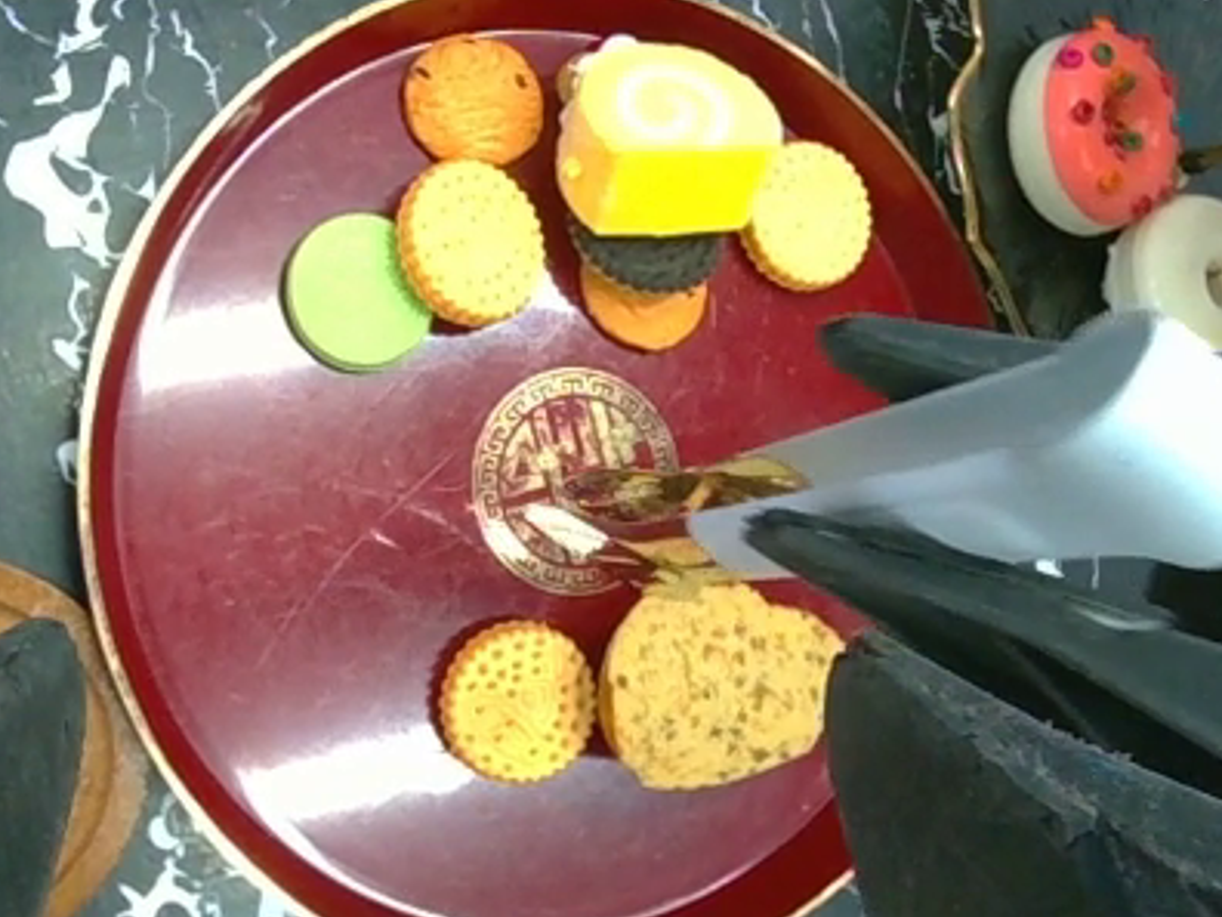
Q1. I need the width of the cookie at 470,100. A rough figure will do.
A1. about 0.04 m

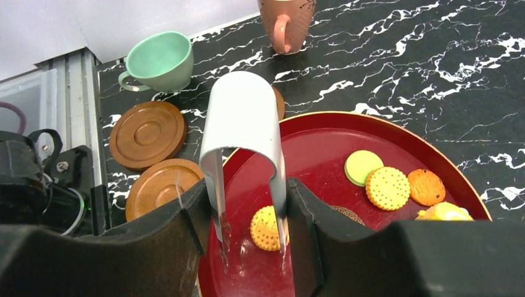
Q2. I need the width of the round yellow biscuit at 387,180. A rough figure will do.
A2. about 0.05 m

